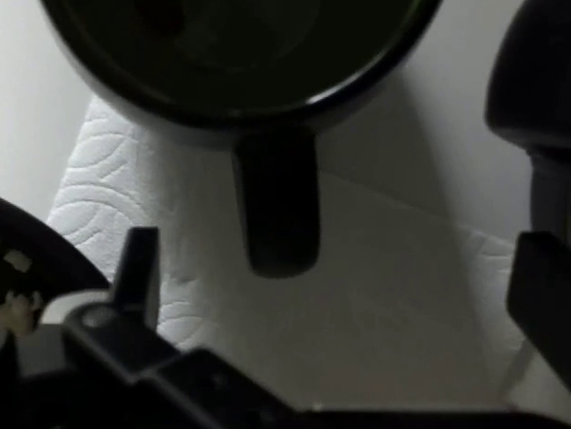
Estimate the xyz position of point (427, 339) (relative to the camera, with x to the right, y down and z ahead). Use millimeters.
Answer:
(52, 47, 265)

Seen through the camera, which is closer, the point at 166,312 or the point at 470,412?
the point at 470,412

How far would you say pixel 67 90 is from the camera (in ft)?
0.776

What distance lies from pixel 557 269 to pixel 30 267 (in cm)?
17.5

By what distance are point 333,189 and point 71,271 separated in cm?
10.2

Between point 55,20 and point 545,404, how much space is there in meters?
0.232

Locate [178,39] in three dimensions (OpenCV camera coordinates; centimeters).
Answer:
(-3.7, -6.1, 23.1)

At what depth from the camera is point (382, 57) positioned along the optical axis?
5.34 inches

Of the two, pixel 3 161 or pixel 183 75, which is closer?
pixel 183 75

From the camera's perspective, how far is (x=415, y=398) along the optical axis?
0.882 feet

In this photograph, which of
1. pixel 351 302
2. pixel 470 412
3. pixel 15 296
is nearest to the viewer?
pixel 470 412

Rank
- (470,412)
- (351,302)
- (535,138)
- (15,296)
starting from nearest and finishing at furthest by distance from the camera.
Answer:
(470,412) → (535,138) → (15,296) → (351,302)

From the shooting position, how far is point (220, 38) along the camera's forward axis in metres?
0.232

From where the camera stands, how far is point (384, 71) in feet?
0.448

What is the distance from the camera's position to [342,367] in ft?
0.866

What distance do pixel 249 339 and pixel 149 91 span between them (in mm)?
145

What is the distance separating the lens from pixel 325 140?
0.248 meters

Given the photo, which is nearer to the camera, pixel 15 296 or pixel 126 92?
pixel 126 92

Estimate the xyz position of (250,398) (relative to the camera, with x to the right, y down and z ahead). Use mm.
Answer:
(-5, 24, 90)

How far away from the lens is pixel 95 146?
239mm

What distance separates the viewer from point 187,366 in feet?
0.310

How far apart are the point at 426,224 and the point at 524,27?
13.3 cm

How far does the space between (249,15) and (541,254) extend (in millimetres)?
129
